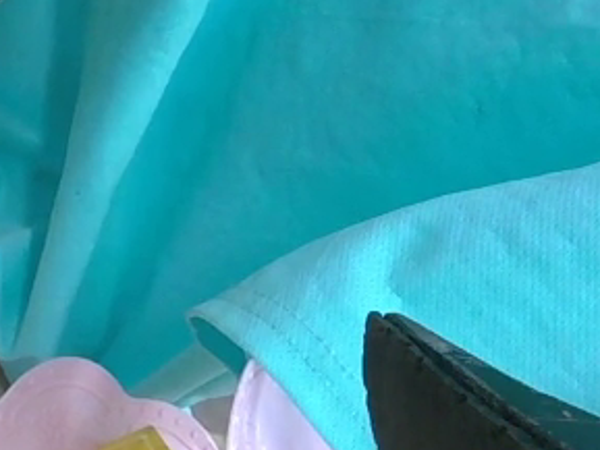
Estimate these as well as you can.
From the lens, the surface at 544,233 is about 23.1 cm away.
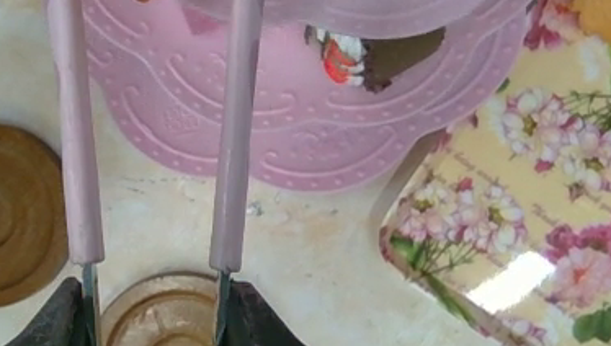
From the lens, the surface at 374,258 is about 40.5 cm away.
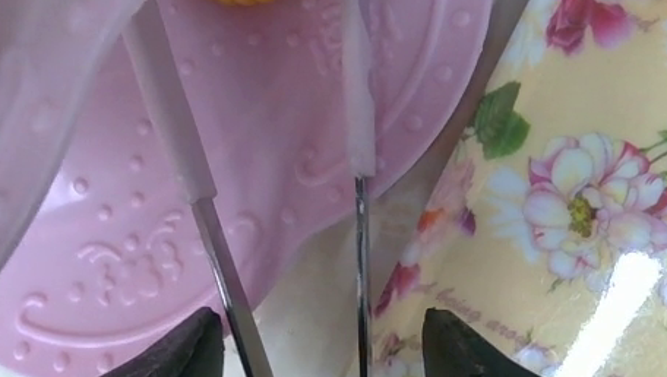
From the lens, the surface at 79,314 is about 16.8 cm away.
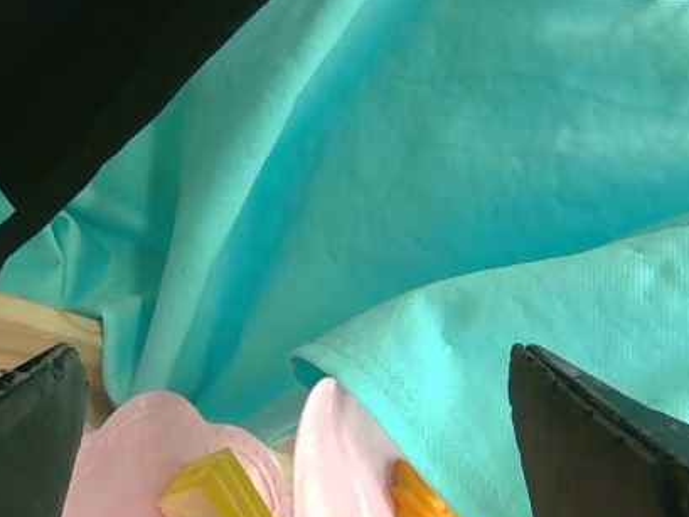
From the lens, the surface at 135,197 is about 45.6 cm away.
